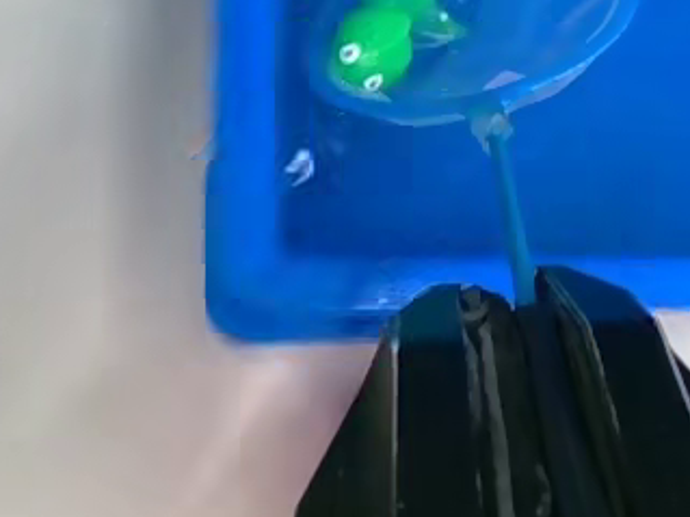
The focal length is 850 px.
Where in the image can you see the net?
[500, 14]

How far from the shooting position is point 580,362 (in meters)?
0.07

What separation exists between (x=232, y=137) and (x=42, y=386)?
100mm

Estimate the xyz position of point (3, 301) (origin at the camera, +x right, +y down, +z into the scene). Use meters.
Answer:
(-0.084, 0.011, 0.219)

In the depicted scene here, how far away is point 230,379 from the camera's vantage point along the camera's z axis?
22.3cm

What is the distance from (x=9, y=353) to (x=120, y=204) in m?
0.04

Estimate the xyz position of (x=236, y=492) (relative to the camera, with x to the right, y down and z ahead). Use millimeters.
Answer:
(-27, 59, 219)

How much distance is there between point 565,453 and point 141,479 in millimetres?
173

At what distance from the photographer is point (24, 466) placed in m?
0.21

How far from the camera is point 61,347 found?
0.719 ft

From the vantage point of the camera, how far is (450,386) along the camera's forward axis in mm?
67

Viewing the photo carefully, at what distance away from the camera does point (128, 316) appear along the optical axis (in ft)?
0.73

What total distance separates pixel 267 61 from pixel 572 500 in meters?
0.11

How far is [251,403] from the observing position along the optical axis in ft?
0.73

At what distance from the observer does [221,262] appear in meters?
0.15
